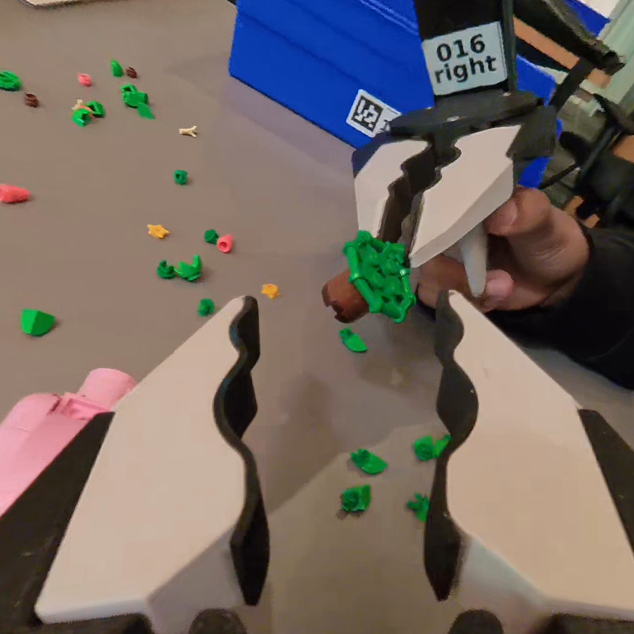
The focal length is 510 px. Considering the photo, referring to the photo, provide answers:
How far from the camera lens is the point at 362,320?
28.7 centimetres

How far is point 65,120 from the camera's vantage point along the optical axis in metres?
0.317

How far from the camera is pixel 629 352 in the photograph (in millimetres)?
322

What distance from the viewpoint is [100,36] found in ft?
1.383

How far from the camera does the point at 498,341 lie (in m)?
0.110

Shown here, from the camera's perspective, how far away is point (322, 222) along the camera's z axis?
34.7 centimetres

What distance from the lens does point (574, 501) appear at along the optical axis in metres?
0.071

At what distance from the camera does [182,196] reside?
1.006 feet
